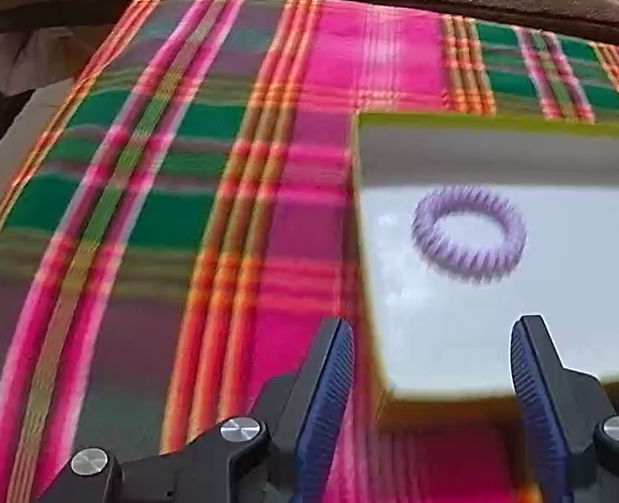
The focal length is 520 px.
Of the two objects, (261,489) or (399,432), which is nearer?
(261,489)

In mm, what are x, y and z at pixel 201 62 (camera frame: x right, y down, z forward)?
(-77, -124, 331)

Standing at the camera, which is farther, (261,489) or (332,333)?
(332,333)

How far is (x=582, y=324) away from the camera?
8.18 inches

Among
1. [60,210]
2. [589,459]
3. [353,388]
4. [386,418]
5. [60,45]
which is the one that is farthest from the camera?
[60,45]

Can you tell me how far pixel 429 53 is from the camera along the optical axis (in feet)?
1.146

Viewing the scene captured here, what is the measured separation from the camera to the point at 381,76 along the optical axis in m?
0.330

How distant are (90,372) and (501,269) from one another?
0.606 ft

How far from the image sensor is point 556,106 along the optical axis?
1.038ft

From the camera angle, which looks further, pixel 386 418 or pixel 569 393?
pixel 386 418

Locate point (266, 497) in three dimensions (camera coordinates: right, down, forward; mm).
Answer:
(-8, 38, 74)

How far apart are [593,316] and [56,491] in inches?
8.69

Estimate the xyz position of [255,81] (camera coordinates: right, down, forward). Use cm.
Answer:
(-3.7, -10.7, 32.0)

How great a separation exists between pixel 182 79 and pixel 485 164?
19.8cm

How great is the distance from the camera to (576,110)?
31.4 cm

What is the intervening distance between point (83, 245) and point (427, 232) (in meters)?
0.164

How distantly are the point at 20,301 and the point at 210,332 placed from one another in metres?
0.092

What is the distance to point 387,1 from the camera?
0.631 metres

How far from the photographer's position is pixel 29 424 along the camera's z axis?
17.7 centimetres

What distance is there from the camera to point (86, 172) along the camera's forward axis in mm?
260

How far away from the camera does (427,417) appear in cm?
17.2

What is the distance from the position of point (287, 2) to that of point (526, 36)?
0.204 meters

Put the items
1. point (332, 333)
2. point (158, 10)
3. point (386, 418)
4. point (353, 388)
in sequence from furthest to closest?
1. point (158, 10)
2. point (353, 388)
3. point (386, 418)
4. point (332, 333)
